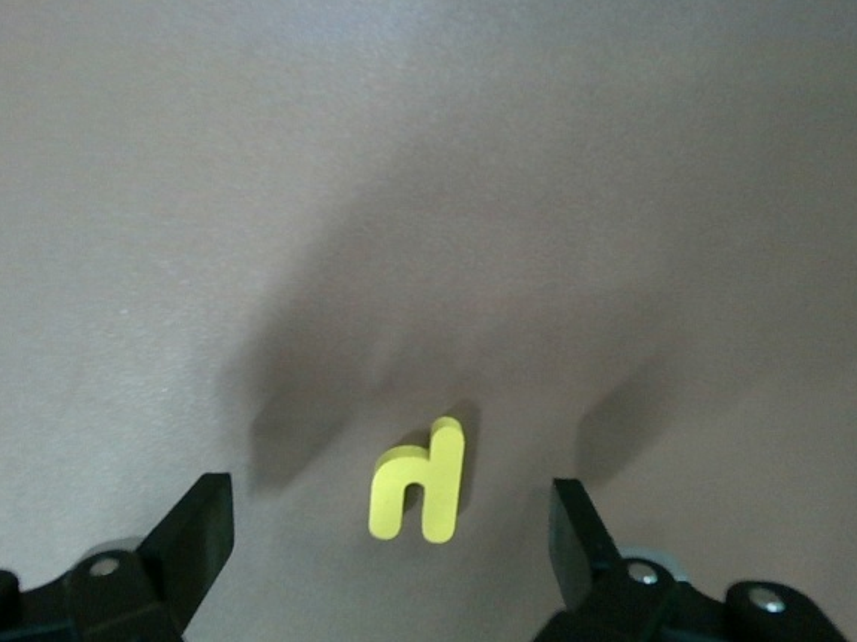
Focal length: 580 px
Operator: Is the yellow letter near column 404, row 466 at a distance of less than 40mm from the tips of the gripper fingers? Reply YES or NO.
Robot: YES
